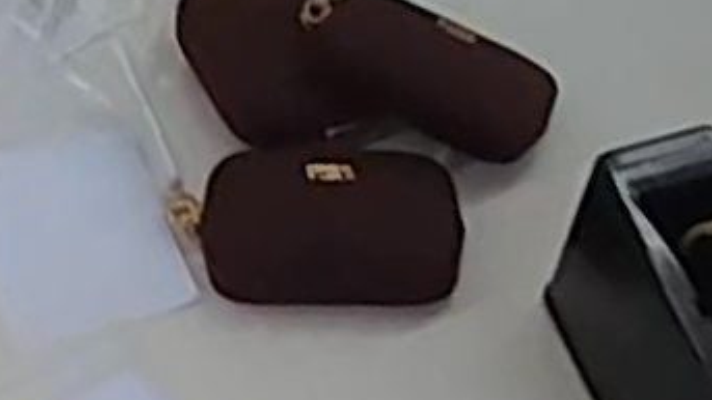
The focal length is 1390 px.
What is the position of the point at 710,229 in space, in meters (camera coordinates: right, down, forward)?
(0.129, 0.010, 0.520)

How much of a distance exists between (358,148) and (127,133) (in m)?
0.11

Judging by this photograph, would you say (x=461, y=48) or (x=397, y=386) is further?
(x=461, y=48)

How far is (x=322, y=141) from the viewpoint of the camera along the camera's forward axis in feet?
2.11

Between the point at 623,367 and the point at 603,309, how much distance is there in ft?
0.08

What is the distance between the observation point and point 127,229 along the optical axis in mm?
639

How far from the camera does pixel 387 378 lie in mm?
613

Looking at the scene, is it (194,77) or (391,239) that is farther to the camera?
(194,77)

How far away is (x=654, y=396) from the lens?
53.1 centimetres

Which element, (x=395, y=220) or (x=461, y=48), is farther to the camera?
(x=461, y=48)

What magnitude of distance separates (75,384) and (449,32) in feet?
0.86

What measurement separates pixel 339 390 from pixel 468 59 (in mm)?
173

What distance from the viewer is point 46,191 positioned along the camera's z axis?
64.1cm

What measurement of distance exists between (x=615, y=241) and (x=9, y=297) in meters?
0.27

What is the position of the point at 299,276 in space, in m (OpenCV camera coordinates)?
(-0.025, 0.033, 0.605)

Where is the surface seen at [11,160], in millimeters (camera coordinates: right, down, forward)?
(-162, -18, 643)

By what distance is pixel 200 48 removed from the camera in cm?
68.2

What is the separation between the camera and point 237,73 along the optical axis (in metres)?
0.67

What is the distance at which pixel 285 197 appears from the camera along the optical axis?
0.62 m

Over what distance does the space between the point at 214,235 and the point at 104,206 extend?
0.06 metres

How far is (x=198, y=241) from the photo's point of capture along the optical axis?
2.023 ft
